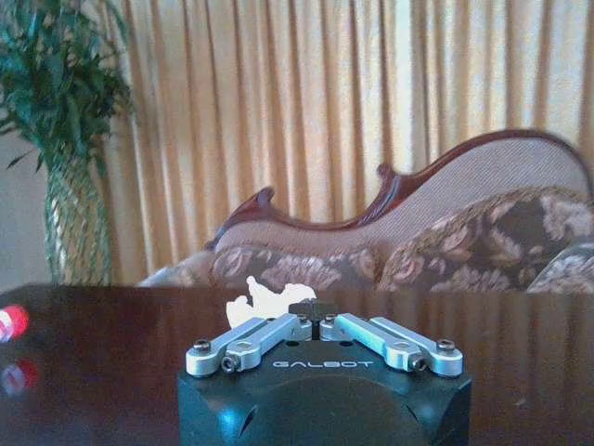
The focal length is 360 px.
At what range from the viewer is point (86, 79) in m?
1.733

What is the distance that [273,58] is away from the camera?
214.9 cm

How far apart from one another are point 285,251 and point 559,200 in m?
1.016

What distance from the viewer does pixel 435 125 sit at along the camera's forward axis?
6.614ft

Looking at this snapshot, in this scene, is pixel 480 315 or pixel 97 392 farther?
pixel 480 315

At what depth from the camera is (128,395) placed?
298mm

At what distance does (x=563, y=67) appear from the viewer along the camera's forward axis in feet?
6.058

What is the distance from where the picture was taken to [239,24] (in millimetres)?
2162

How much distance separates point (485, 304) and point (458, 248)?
3.158 ft

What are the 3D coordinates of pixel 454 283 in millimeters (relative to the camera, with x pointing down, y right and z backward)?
(205, 564, -1272)

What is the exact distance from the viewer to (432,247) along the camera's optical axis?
4.383 feet

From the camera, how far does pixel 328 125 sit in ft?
7.022

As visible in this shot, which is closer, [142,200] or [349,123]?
[349,123]

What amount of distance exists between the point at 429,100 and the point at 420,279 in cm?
115.4

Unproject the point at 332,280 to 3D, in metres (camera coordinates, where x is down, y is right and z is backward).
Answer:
(0.218, 0.156, -1.448)

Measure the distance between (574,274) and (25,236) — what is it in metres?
2.938

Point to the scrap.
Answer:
[269, 299]

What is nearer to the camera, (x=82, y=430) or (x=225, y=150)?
(x=82, y=430)
